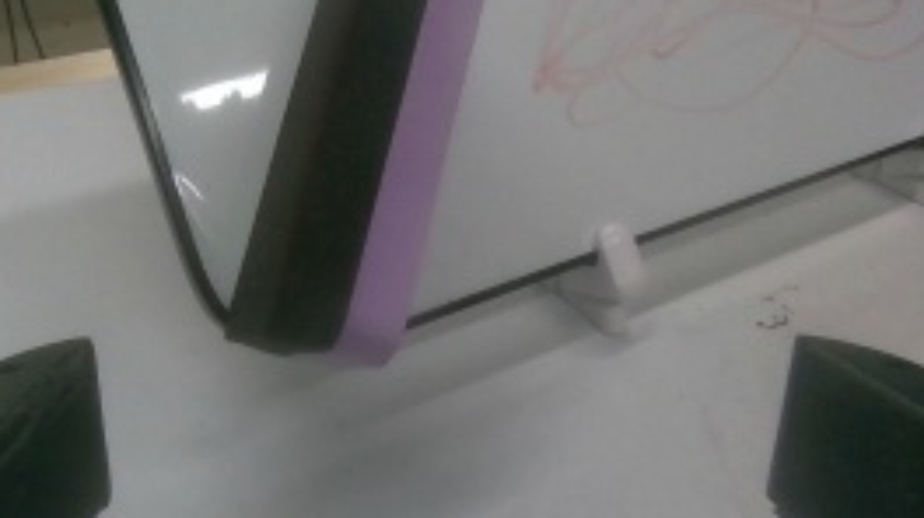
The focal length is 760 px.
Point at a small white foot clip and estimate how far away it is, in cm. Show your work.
Pixel: (593, 288)
Opposite edges: (586, 314), (638, 252)
Size in the image = √((638 − 586)² + (314 − 252)²) = 81 px
Actual size ≈ 2.6 cm
Distance from the camera = focal length × actual size / size in the image = 760 × 2.6 / 81 = 24.4 cm
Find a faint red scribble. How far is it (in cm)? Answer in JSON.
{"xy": [687, 26], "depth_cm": 25.3}
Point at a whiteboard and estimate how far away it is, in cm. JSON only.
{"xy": [733, 43], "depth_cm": 26.0}
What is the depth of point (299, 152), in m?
0.166
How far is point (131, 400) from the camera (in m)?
0.224
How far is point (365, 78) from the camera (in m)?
0.155
